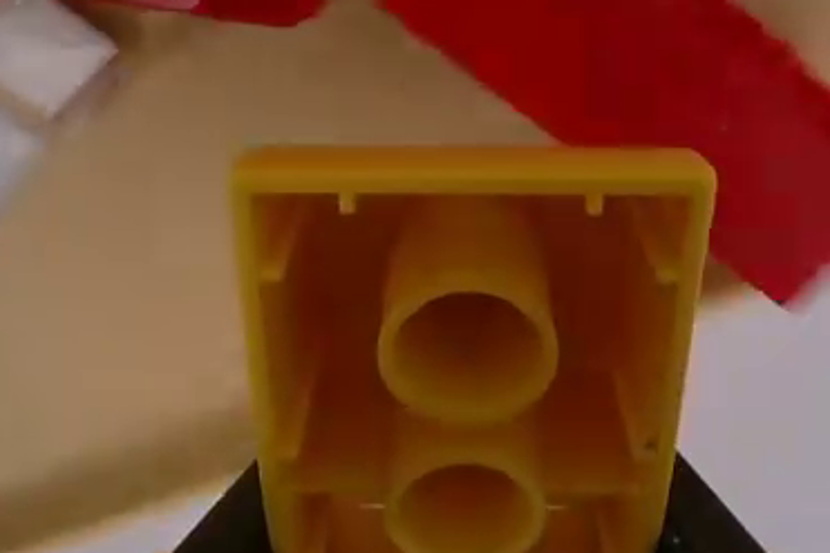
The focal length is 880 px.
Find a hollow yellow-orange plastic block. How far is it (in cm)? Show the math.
Position in the image: (468, 314)
Opposite edges: (258, 420), (676, 420)
Apparent size = 676 − 258 = 418 px
Real size ≈ 3.4 cm
Depth = focal length × real size ÷ apparent size = 880 × 3.4 ÷ 418 = 7.2 cm
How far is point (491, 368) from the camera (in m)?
0.074
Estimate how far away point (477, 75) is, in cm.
9.1
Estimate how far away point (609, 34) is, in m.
0.090
